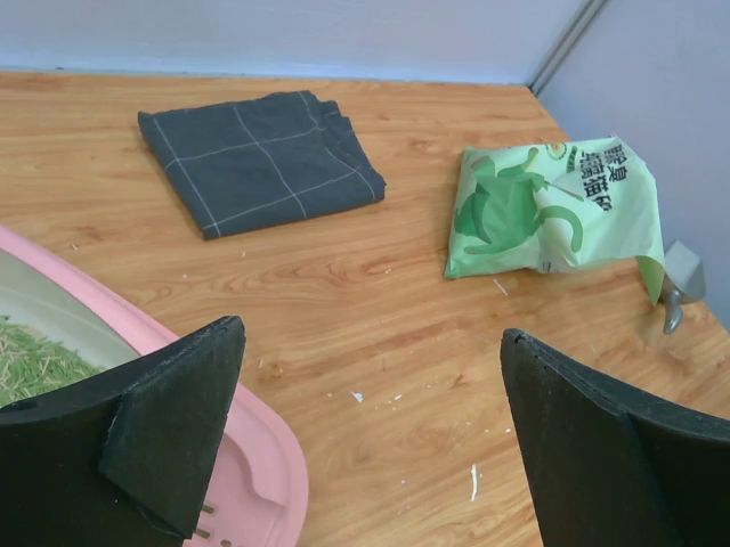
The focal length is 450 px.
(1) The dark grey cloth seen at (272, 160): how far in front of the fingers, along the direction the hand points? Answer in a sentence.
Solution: The along-axis distance from the fingertips to the dark grey cloth seen at (272, 160) works out to 359 millimeters.
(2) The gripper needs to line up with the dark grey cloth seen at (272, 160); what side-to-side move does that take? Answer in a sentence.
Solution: Compared with the fingertips, the dark grey cloth seen at (272, 160) sits off to the side by 125 millimeters left.
